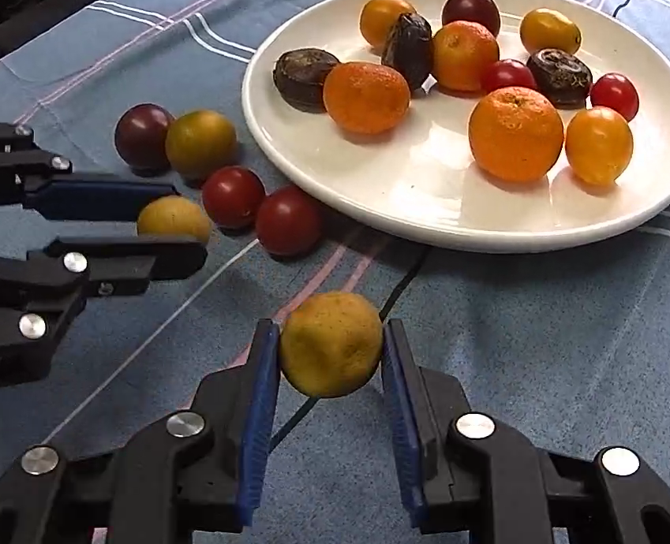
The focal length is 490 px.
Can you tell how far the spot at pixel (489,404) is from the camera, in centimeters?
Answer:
About 16.3 cm.
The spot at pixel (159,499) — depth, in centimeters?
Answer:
About 6.4 cm.
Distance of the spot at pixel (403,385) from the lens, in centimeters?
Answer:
About 9.8 cm.
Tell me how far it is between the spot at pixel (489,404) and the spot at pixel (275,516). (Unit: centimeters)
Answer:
About 8.4 cm.
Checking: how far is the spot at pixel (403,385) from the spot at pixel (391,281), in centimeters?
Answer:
About 10.6 cm.
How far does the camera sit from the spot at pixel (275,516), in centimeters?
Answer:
About 15.1 cm.
